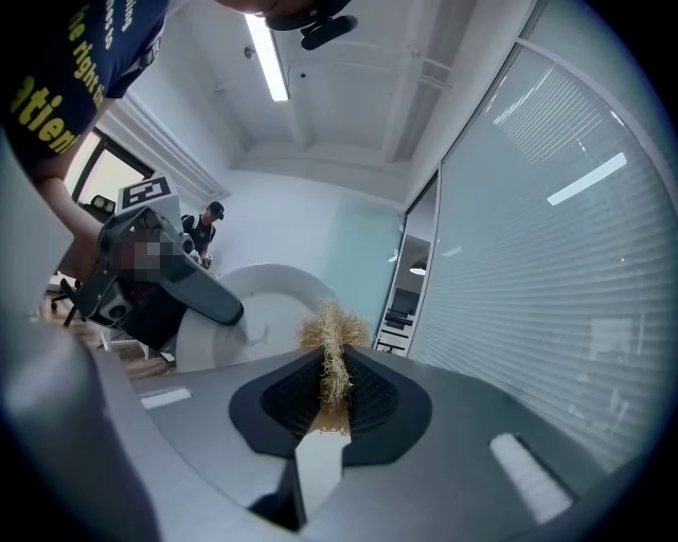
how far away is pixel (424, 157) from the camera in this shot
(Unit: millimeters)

around 1582 mm

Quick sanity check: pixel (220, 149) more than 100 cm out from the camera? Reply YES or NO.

YES

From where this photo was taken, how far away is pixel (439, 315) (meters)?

around 0.717 m

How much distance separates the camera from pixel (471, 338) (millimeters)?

around 457 mm

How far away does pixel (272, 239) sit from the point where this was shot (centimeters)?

around 206.2 cm

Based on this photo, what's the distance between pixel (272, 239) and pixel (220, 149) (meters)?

around 2.020 m

